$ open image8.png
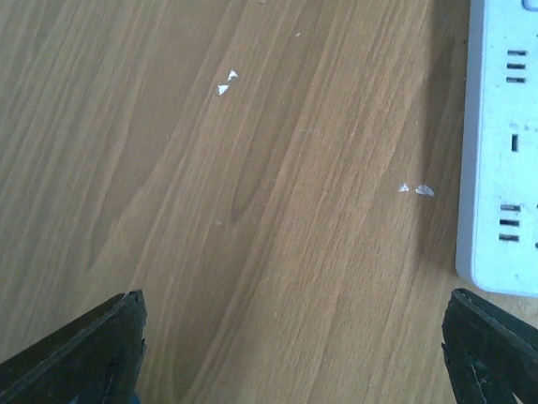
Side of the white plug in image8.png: right.
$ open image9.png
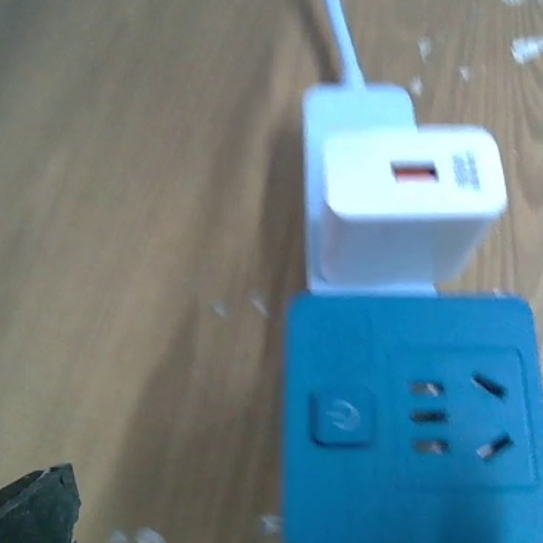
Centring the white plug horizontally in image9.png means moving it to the left.
